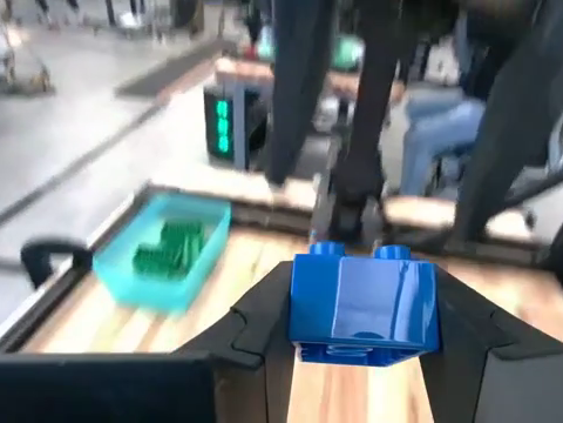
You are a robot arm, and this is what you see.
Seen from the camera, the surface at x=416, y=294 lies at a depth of 82 mm.
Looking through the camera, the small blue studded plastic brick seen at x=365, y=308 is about 80 mm away.
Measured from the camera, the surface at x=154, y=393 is 36 mm away.
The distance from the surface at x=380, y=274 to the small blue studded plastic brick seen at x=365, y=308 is 8 mm.
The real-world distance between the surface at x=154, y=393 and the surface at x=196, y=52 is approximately 5687 mm.
